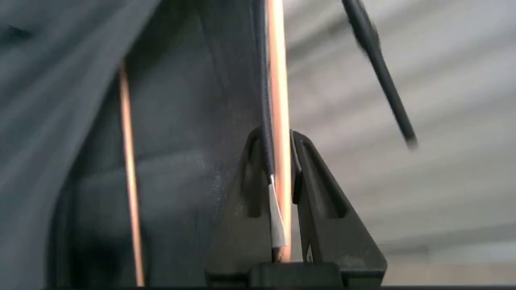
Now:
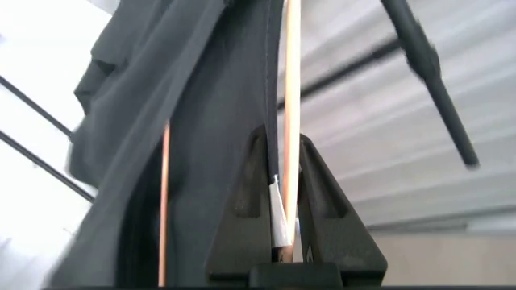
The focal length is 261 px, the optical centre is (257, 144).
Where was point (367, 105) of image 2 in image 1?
[337, 124]
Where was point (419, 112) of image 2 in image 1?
[384, 134]
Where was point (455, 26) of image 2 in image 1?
[412, 56]
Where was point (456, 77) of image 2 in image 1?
[415, 103]
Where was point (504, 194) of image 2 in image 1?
[461, 224]
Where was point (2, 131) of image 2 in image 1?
out of view
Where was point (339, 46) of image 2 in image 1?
[315, 65]
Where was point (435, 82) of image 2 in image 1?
[383, 71]
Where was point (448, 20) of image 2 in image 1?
[407, 51]
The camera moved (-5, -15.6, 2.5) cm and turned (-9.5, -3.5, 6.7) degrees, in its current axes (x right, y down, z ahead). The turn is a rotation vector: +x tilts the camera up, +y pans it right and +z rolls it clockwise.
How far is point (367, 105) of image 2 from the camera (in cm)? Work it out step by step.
Match in image 1: (337, 124)
Lens distortion: small
Without the rotation = (337, 124) rotated by (9.5, 3.5, -6.7) degrees = (352, 68)
Disparity in y = 68 - 105 = -37 px
Pixels from centre = 68 - 144 = -76 px
Depth = (focal length * move down - pixels from centre * move ahead) / disparity = (261 * (-15.6) - (-76) * 2.5) / (-37) = (-4071.6 - (-190)) / (-37) = -3881.6 / (-37) = 104.9 cm
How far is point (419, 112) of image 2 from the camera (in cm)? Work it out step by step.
Match in image 1: (384, 134)
Lens distortion: small
Without the rotation = (384, 134) rotated by (9.5, 3.5, -6.7) degrees = (403, 72)
Disparity in y = 72 - 112 = -40 px
Pixels from centre = 72 - 144 = -72 px
Depth = (focal length * move down - pixels from centre * move ahead) / disparity = (261 * (-15.6) - (-72) * 2.5) / (-40) = (-4071.6 - (-180)) / (-40) = -3891.6 / (-40) = 97.3 cm
